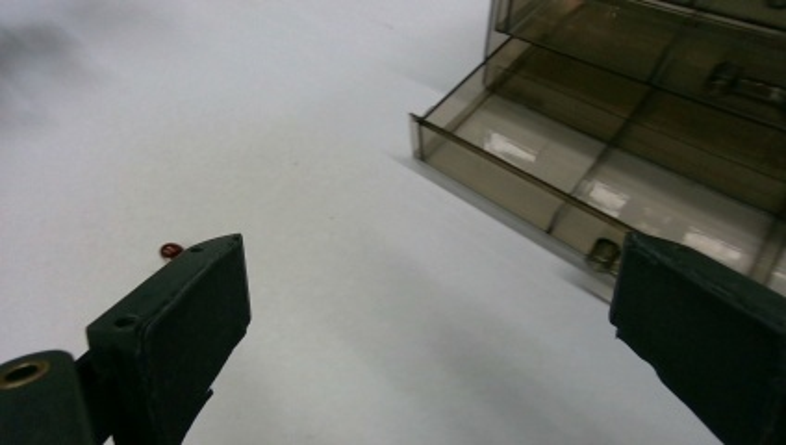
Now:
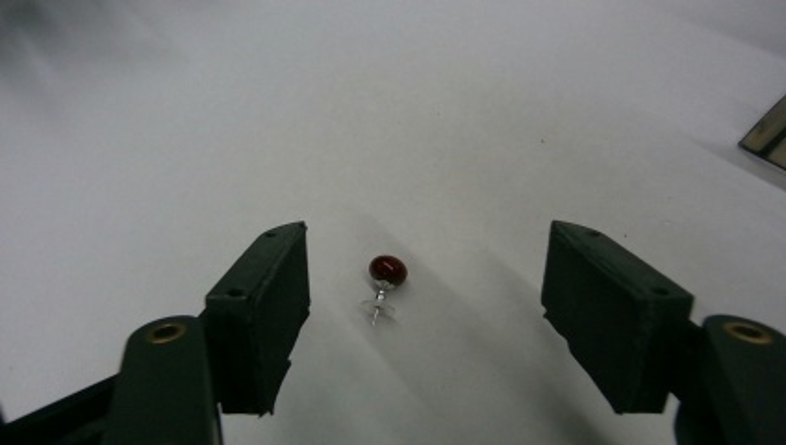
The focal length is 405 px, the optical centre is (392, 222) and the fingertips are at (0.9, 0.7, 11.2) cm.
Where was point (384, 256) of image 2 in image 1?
[169, 243]
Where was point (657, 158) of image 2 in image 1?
[363, 167]
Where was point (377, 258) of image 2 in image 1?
[164, 245]
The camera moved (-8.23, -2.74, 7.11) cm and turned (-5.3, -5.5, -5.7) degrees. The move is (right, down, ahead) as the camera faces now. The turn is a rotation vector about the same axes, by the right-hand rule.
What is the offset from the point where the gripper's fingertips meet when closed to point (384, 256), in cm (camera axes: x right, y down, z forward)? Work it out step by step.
In image 1: (169, 243)
Lens distortion: small
Corrected for the turn = (169, 243) rotated by (5.3, 5.5, 5.7) degrees = (218, 186)
Parallax in x = 218 - 384 = -166 px
Pixels from centre = 218 - 392 = -174 px
Depth = (focal length * move right - pixels from centre * move ahead) / parallax = (405 * (-8.23) - (-174) * 7.11) / (-166) = (-3333.15 - (-1237.14)) / (-166) = -2096.01 / (-166) = 12.6 cm
Right of the camera = (x - centre x) * depth / focal length = (384 - 392) * 12.6 / 405 = -0.2 cm
Down from the camera = (y - centre y) * depth / focal length = (256 - 222) * 12.6 / 405 = 1.1 cm
From the fingertips = (right, down, depth) - fingertips = (-0.2, 1.1, 12.6) - (0.9, 0.7, 11.2) = (-1.1, 0.4, 1.4) cm
Is that point where the fingertips would close? maybe
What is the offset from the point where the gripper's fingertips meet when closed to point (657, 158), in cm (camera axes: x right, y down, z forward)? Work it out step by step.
In image 1: (363, 167)
Lens distortion: small
Corrected for the turn = (363, 167) rotated by (5.3, 5.5, 5.7) degrees = (409, 128)
Parallax in x = 409 - 657 = -248 px
Pixels from centre = 409 - 392 = 17 px
Depth = (focal length * move right - pixels from centre * move ahead) / parallax = (405 * (-8.23) - 17 * 7.11) / (-248) = (-3333.15 - 120.87) / (-248) = -3454.02 / (-248) = 13.9 cm
Right of the camera = (x - centre x) * depth / focal length = (657 - 392) * 13.9 / 405 = 9.1 cm
Down from the camera = (y - centre y) * depth / focal length = (158 - 222) * 13.9 / 405 = -2.2 cm
From the fingertips = (right, down, depth) - fingertips = (9.1, -2.2, 13.9) - (0.9, 0.7, 11.2) = (8.2, -2.9, 2.7) cm
Is that point where the fingertips would close? no
